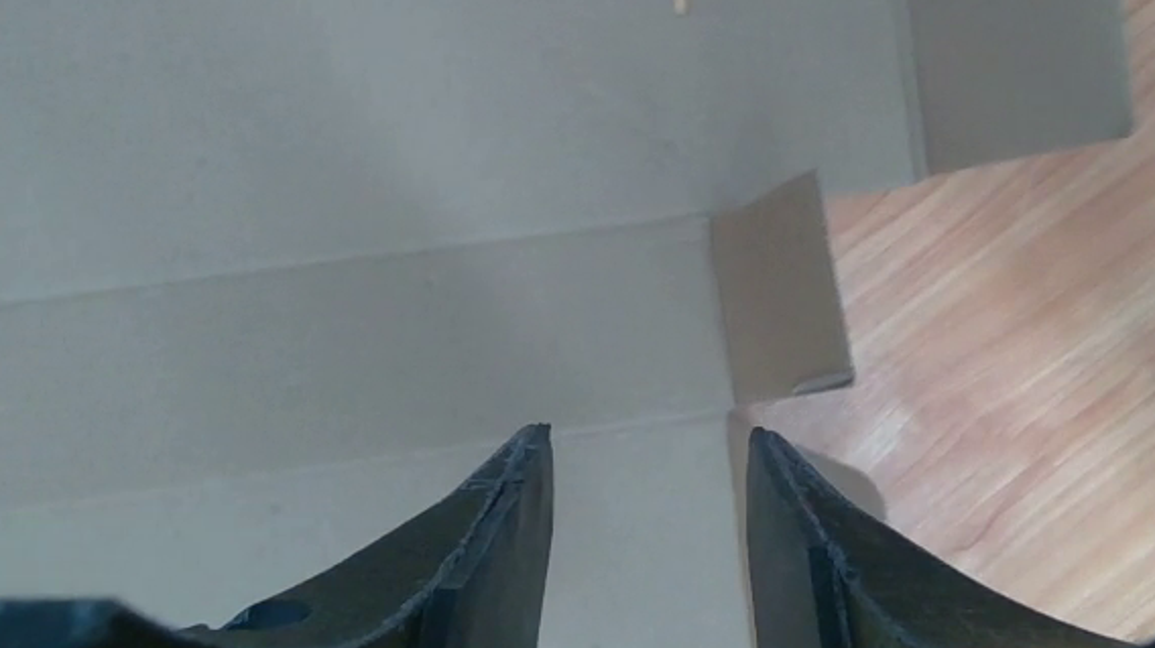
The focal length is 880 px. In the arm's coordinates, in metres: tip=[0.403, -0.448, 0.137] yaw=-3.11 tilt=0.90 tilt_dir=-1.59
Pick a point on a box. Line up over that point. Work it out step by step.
Box: pixel (289, 185)
Going straight down, the gripper lands at: (621, 400)
Offset right in the picture ≈ -0.098 m
Offset up in the picture ≈ 0.062 m
Picture right, in the arm's axes = (cos(yaw), sin(yaw)) = (cos(-3.11), sin(-3.11)) = (-1.000, -0.032)
Picture up, in the arm's axes = (-sin(yaw), cos(yaw)) = (0.032, -1.000)
Move = offset right × picture right + offset up × picture up = -0.098 × (-1.000, -0.032) + 0.062 × (0.032, -1.000) = (0.100, -0.059) m
New position = tip + move = (0.403, -0.448) + (0.100, -0.059) = (0.503, -0.507) m
Distance to move = √(0.100² + (-0.059)²) = 0.116 m
Lined up before moving (within 0.02 m)? 0.116 ≥ 0.02, so no
